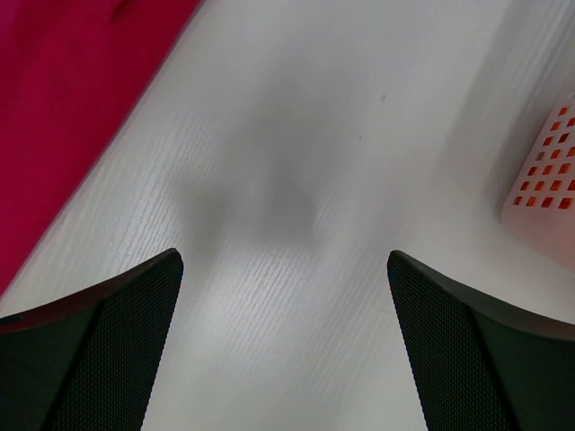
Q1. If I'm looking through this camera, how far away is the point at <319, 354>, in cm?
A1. From the viewpoint of this photo, the point at <319, 354> is 24 centimetres away.

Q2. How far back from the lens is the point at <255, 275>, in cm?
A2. Along the camera's viewing axis, the point at <255, 275> is 22 centimetres out.

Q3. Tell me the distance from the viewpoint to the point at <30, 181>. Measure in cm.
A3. The estimated depth of the point at <30, 181> from the camera is 19 centimetres.

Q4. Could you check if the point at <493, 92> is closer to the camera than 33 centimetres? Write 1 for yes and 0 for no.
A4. 1

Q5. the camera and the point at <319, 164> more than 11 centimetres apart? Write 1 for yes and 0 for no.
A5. 1

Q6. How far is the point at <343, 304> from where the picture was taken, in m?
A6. The depth of the point at <343, 304> is 0.24 metres.

